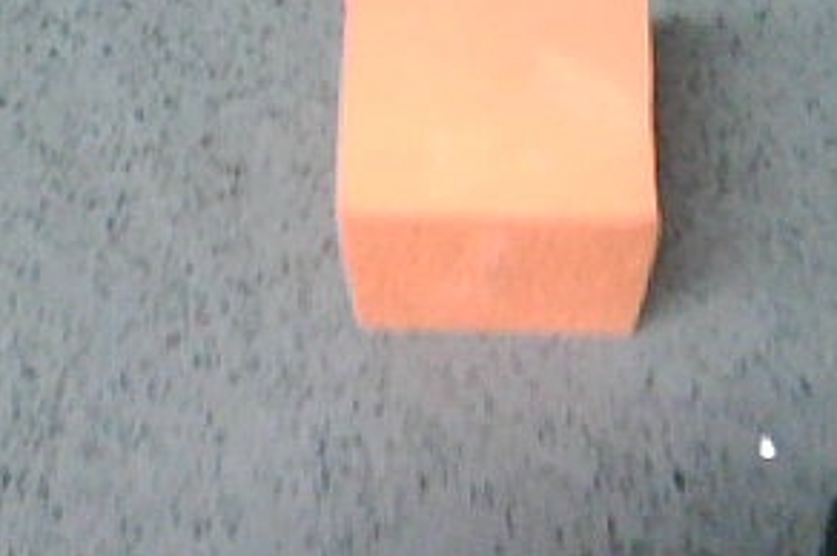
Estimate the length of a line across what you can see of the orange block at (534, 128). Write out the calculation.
Physical span ≈ 5.7 cm
Endpoints: (342, 128), (652, 128)
Apparent span = 652 - 342 = 310 px
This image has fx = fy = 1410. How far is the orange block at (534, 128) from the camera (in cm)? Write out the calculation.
Depth = focal length * physical span / apparent span = 1410 * 5.7 / 310 = 25.9 cm
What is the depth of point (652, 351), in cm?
30.2
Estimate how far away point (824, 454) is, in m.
0.289
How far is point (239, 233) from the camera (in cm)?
32.1
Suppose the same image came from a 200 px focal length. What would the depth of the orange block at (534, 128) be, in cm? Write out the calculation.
Depth = focal length * physical span / apparent span = 200 * 5.7 / 310 = 3.7 cm
